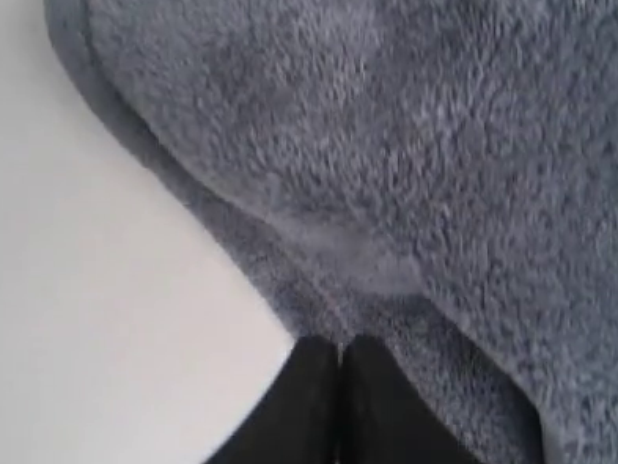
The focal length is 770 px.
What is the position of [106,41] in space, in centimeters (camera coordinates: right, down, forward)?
(-5.4, -5.1, 20.9)

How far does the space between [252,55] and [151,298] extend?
0.10m

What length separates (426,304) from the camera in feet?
0.75

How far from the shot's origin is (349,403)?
97 mm

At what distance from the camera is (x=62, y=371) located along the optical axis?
0.27m

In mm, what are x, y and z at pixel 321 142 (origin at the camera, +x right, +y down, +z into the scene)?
(3, -21, 182)

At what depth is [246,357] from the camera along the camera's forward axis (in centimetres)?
26.1

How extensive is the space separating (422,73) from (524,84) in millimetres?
24

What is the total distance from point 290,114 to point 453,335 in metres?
0.08

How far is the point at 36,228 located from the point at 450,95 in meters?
0.16

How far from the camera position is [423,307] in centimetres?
23.1

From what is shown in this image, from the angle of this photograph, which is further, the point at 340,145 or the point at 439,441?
the point at 340,145

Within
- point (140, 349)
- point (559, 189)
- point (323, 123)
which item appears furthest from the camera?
point (140, 349)

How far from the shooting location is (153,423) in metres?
0.27

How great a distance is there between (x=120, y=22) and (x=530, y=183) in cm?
11.7

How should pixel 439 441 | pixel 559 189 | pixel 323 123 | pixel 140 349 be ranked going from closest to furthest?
pixel 439 441, pixel 559 189, pixel 323 123, pixel 140 349

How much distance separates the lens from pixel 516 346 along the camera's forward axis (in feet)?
0.55

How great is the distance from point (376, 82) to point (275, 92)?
0.092 ft

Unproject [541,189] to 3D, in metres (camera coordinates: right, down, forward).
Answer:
(0.049, -0.009, 0.161)

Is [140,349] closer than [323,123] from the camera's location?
No

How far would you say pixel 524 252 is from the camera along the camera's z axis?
0.536 ft

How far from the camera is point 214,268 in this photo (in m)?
0.26
